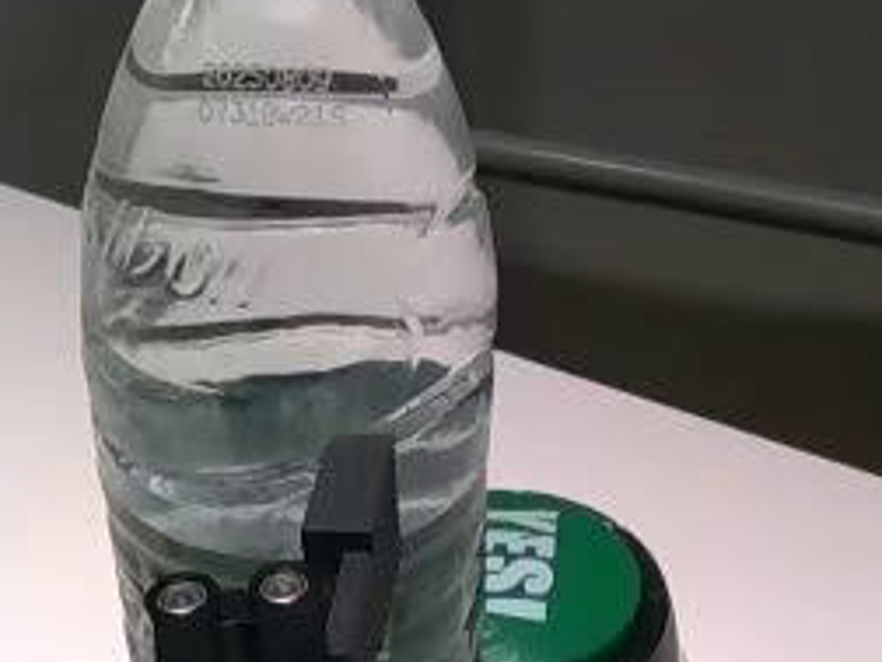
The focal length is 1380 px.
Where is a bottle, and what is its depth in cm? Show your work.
Location: (288, 250)
Opposite edges: (82, 287), (495, 287)
Span in the image = 495 - 82 = 413 px
Physical span ~ 5.8 cm
Distance from the camera = focal length * physical span / span in the image = 1380 * 5.8 / 413 = 19.4 cm
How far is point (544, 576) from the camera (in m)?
0.328
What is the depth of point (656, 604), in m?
0.335
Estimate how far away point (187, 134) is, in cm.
17.8
